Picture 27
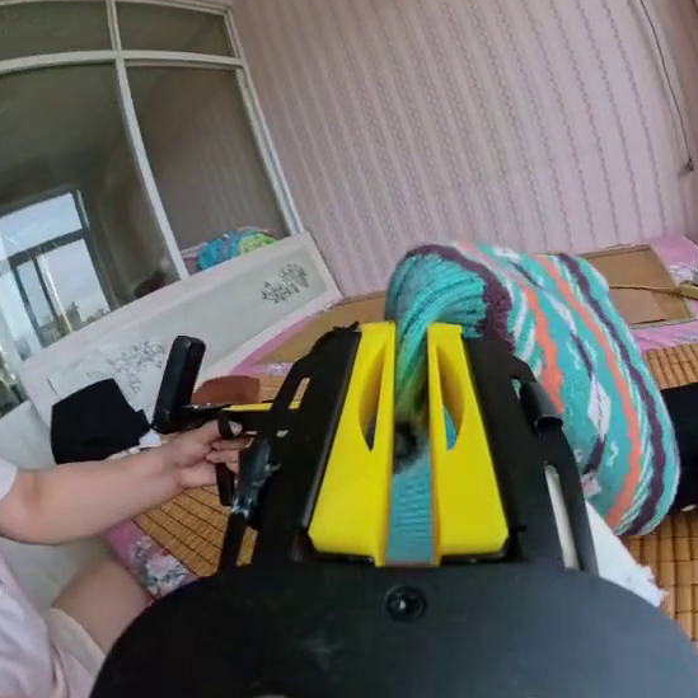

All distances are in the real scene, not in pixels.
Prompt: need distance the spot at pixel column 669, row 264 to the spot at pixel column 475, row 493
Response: 6.0 feet

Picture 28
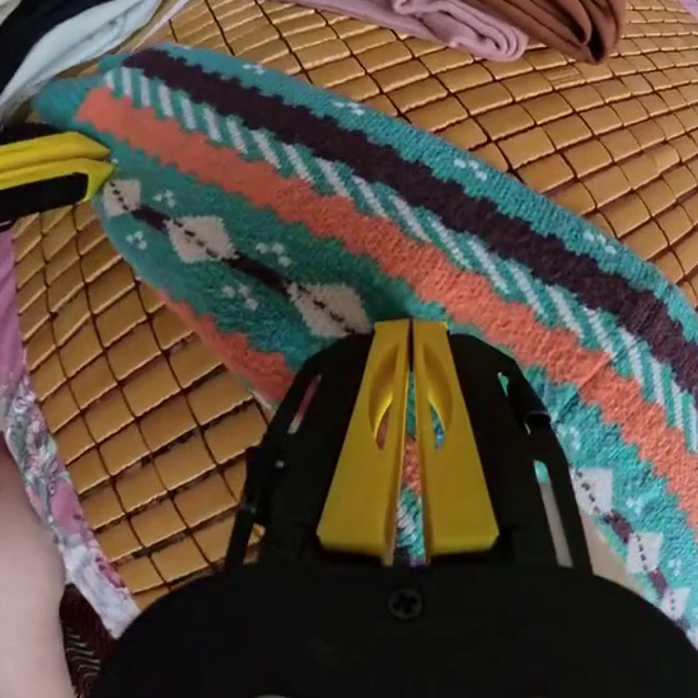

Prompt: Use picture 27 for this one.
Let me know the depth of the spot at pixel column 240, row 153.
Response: 8.0 feet

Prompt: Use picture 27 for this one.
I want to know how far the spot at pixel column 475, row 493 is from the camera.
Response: 0.2 feet

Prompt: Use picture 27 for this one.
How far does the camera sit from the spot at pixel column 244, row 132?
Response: 7.9 feet

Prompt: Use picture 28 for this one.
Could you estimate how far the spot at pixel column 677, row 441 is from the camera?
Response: 0.5 feet

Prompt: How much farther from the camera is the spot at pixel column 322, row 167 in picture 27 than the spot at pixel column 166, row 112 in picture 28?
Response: 7.1 feet

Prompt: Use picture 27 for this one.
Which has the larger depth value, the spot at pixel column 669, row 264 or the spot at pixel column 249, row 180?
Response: The spot at pixel column 249, row 180

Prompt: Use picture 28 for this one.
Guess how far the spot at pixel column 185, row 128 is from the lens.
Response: 0.6 feet

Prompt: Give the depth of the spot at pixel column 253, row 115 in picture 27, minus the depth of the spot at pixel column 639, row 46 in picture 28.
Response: 7.1 feet

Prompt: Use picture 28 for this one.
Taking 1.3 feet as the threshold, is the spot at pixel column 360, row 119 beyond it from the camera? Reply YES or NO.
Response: NO

